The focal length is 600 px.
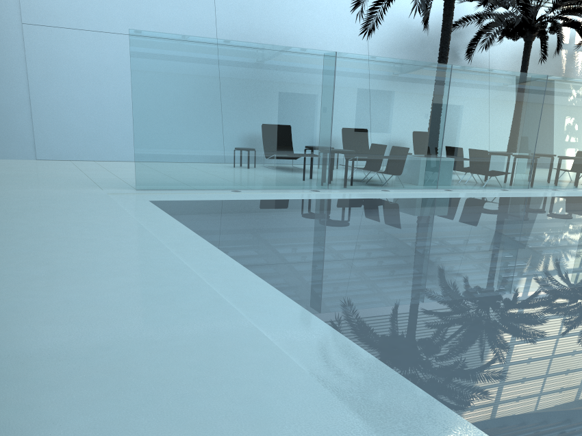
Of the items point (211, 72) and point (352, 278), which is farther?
point (211, 72)

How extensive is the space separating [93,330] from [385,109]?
33.1 ft

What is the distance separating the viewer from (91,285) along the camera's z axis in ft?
16.7

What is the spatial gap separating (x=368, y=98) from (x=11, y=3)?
943 cm

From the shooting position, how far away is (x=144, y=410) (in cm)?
292

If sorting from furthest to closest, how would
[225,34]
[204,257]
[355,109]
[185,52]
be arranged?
[225,34] → [355,109] → [185,52] → [204,257]

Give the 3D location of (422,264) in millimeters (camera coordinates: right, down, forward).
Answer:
(1457, 513, 6607)

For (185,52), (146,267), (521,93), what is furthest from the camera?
(521,93)

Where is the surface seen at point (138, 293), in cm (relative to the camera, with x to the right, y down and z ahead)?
(-125, 62, 491)

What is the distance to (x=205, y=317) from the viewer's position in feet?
14.4

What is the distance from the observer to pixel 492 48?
22.4 meters

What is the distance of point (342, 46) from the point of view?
19.9m

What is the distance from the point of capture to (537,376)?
365 cm

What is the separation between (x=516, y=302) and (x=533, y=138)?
10.7 m

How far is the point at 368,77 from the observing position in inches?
503

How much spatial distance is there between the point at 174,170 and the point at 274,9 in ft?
30.5

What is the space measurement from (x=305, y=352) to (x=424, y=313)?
1.43 metres

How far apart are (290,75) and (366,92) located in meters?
1.72

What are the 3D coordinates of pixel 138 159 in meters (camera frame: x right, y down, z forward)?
(-2.72, -1.01, 11.15)

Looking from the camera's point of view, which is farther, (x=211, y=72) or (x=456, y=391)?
(x=211, y=72)

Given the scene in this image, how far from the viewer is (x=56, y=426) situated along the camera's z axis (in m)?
2.74

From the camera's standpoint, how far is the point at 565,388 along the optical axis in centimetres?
348

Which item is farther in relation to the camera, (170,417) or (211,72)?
(211,72)
